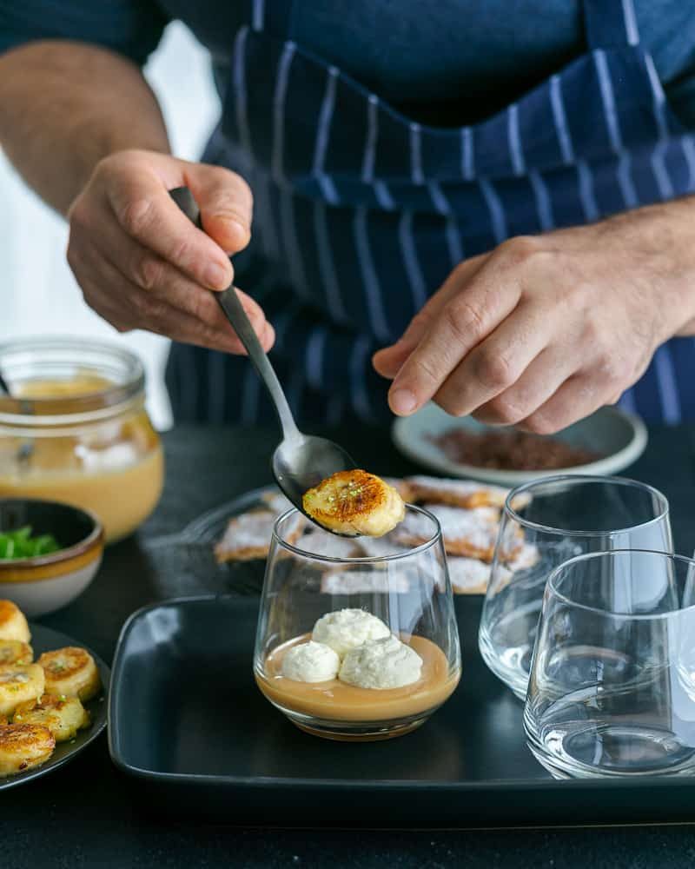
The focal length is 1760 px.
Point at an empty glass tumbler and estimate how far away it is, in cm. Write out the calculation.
Pixel: (553, 542)
Opposite edges: (479, 643), (623, 480)
Span in pixels = √((623 - 479)² + (643 - 480)²) = 217 px
Actual span ≈ 9.3 cm
Distance = focal length · actual span / span in pixels = 1760 · 9.3 / 217 = 75.4 cm
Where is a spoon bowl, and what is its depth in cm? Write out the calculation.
Pixel: (307, 465)
Opposite edges: (276, 481), (342, 448)
Span in pixels = √((342 - 276)² + (481 - 448)²) = 74 px
Actual span ≈ 3.5 cm
Distance = focal length · actual span / span in pixels = 1760 · 3.5 / 74 = 83.2 cm
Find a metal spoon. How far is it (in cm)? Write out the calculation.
Pixel: (294, 445)
Opposite edges: (177, 187), (310, 518)
Span in pixels = √((310 - 177)² + (518 - 187)²) = 357 px
Actual span ≈ 16.6 cm
Distance = focal length · actual span / span in pixels = 1760 · 16.6 / 357 = 81.8 cm
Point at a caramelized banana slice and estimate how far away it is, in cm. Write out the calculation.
Pixel: (354, 504)
Opposite edges: (303, 498), (405, 510)
Span in pixels = √((405 - 303)² + (510 - 498)²) = 103 px
Actual span ≈ 4.3 cm
Distance = focal length · actual span / span in pixels = 1760 · 4.3 / 103 = 73.5 cm
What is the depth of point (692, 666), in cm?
64.7
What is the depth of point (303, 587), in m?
0.72
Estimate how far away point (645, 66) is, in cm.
96.6
